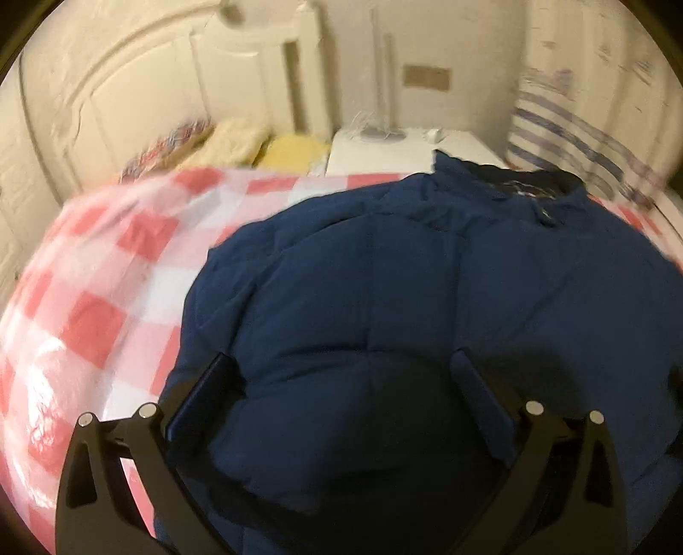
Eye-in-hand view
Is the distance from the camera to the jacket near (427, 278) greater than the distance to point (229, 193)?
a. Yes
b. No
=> b. No
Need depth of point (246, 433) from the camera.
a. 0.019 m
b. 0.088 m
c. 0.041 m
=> b. 0.088 m
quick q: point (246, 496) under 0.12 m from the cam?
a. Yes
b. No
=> a. Yes
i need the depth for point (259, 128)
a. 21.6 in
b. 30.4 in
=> b. 30.4 in
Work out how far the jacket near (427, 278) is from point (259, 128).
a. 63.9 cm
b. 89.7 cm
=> b. 89.7 cm
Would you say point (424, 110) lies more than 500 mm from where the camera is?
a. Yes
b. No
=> a. Yes
